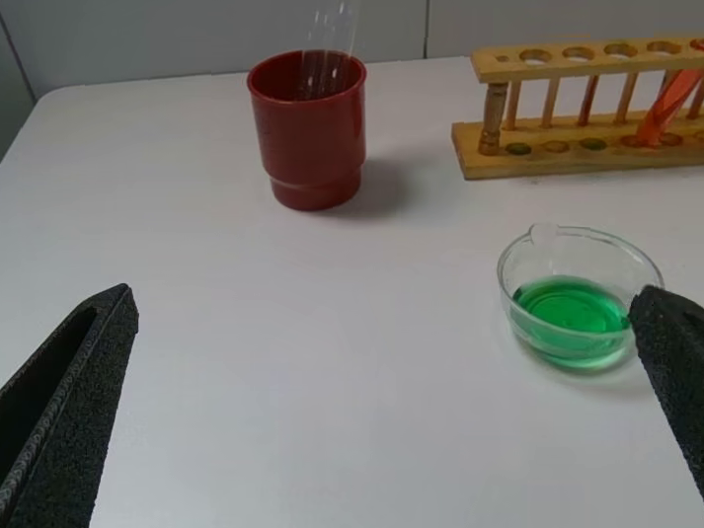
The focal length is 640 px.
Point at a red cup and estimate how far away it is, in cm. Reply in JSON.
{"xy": [309, 128], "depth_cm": 42.1}
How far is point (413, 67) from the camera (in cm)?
61.9
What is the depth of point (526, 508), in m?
0.301
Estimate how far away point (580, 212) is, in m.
0.451
